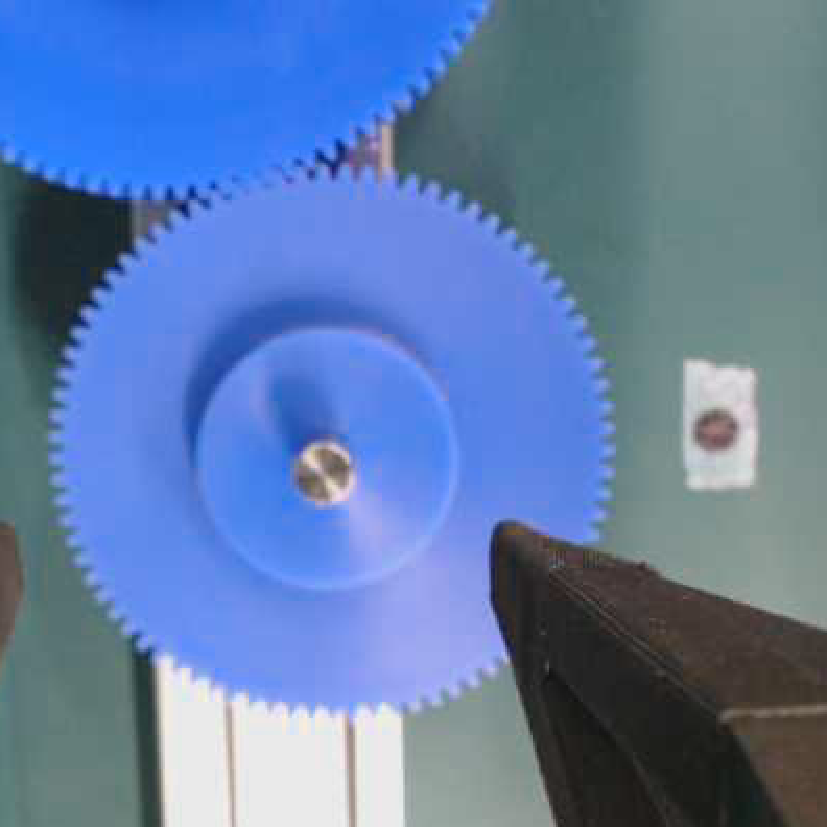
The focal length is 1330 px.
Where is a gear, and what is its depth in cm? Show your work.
Pixel: (331, 376)
Edges: (53, 441), (606, 441)
Size in the image = 606 - 53 = 553 px
Actual size ~ 12.0 cm
Distance from the camera = focal length * actual size / size in the image = 1330 * 12.0 / 553 = 28.9 cm
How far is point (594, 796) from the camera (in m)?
0.134
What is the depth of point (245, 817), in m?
0.332
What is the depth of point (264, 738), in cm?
32.9
